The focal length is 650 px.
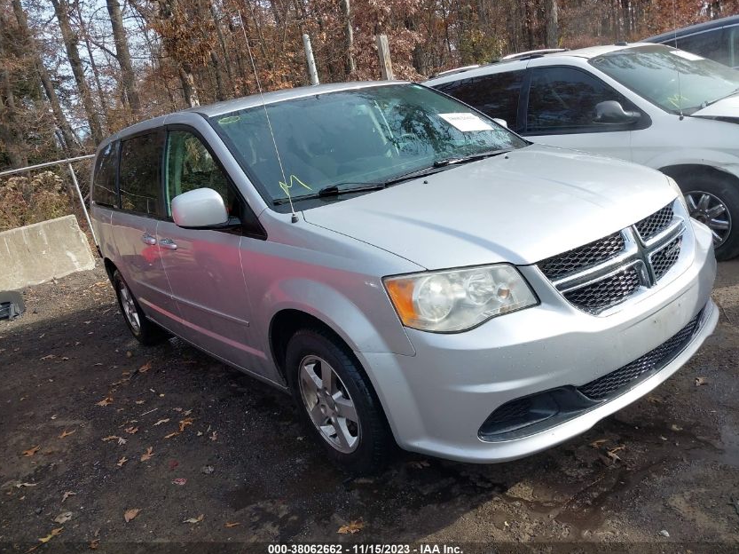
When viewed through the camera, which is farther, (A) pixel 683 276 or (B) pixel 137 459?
(B) pixel 137 459

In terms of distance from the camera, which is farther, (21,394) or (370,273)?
(21,394)

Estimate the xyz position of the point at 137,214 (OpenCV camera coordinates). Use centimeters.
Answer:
(-167, -45, 462)

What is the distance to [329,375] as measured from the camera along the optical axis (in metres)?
2.96

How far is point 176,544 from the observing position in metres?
2.89

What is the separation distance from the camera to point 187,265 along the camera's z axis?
3.85 meters

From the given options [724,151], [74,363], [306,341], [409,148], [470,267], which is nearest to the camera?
[470,267]

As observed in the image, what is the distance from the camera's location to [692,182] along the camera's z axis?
16.2ft

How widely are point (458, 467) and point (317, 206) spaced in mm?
1414

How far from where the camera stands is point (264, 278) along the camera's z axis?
314cm

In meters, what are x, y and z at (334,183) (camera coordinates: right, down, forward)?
(-0.18, -0.49, 3.35)

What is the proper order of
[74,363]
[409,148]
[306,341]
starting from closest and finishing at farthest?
[306,341] < [409,148] < [74,363]

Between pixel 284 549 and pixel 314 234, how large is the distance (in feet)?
4.41

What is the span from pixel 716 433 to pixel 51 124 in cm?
2169

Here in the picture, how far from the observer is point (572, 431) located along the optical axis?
8.19 ft

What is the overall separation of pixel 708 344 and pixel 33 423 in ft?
14.8

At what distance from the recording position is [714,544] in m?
2.33

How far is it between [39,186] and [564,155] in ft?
33.2

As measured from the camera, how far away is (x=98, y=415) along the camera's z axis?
4493 mm

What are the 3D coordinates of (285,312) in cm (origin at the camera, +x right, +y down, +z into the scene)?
(-40, 17, 309)

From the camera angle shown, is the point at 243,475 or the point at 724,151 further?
the point at 724,151

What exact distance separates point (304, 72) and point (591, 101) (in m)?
15.4

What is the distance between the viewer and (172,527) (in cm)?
302
